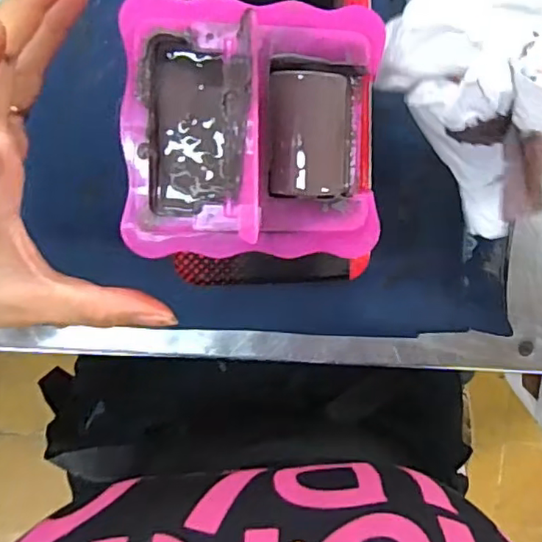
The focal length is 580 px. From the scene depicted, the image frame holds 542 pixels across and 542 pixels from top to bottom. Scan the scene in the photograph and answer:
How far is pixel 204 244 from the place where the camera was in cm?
25.7

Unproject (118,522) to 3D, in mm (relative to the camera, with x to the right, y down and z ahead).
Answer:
(-54, 95, 256)

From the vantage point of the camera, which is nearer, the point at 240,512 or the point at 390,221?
the point at 240,512

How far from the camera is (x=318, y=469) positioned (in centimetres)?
28.5

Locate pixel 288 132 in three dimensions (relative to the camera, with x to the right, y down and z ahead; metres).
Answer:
(0.009, -0.059, 0.241)

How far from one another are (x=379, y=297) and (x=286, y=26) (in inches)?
7.43

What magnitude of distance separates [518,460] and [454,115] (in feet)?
3.820

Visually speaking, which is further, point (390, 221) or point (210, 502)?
point (390, 221)

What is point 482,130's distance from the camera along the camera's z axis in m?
0.271

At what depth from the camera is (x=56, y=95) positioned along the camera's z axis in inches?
14.02

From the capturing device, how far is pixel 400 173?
1.172 ft

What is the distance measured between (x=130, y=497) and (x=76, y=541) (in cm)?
2.6

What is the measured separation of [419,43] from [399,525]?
221 mm

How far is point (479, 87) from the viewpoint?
25.6 centimetres

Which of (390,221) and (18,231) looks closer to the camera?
(18,231)

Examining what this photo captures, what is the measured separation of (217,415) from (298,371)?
0.203ft

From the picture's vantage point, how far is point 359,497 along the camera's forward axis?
261 millimetres

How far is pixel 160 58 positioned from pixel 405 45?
4.78 inches

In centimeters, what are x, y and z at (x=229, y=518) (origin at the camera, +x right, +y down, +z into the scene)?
(-1.2, 9.7, 25.6)

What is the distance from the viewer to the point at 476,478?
122.3 cm

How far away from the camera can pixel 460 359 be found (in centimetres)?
39.8
